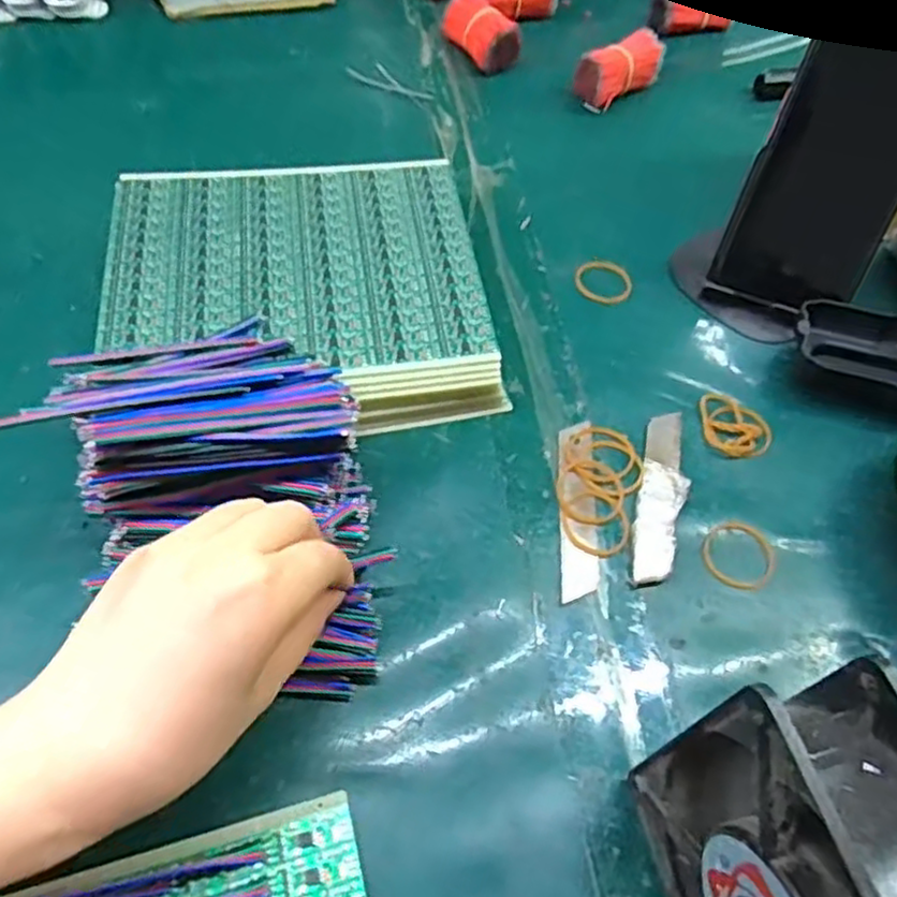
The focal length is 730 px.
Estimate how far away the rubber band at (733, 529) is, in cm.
34.1
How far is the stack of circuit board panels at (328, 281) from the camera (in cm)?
40.1
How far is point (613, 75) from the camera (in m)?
0.523
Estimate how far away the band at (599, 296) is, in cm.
43.9
